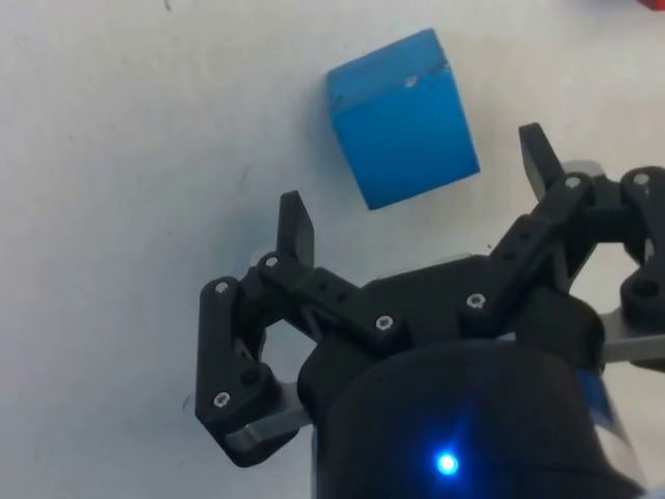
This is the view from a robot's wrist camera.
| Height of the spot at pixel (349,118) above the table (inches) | 2.1 |
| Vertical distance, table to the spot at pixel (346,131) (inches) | 2.1 |
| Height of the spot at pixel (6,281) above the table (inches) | 0.0 |
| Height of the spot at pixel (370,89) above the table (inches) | 1.7 |
